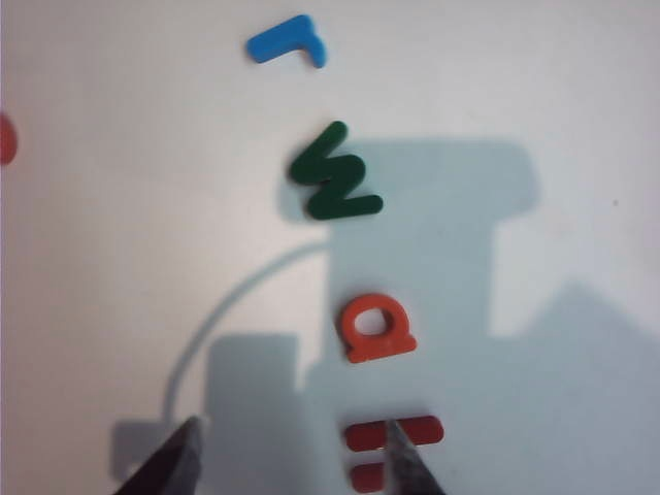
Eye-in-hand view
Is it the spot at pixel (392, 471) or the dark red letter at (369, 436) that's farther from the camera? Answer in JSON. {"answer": "dark red letter at (369, 436)"}
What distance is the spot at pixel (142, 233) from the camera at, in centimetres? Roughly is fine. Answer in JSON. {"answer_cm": 16}
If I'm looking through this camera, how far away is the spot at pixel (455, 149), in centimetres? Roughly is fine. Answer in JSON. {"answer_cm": 16}
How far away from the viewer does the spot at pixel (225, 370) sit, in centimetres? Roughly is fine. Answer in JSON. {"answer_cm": 16}
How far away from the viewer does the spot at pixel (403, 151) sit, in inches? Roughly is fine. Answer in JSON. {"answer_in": 6}
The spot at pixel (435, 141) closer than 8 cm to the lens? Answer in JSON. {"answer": false}
